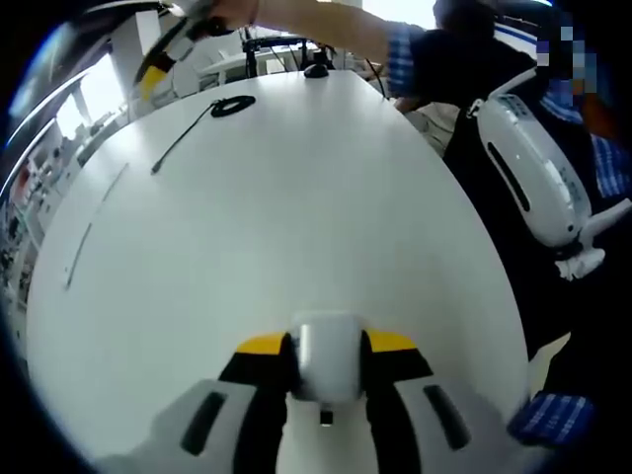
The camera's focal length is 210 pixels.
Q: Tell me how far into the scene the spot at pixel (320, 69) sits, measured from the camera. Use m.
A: About 0.47 meters.
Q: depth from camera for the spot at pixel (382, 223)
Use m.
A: About 0.17 meters.
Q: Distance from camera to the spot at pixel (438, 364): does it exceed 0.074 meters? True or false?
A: True.
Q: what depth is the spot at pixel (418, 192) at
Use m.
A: About 0.19 meters.
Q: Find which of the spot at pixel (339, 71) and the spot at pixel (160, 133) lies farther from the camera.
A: The spot at pixel (339, 71).
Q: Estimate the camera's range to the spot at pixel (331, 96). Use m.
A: About 0.36 meters.
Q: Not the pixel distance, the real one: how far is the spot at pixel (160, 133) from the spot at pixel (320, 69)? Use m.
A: About 0.47 meters.
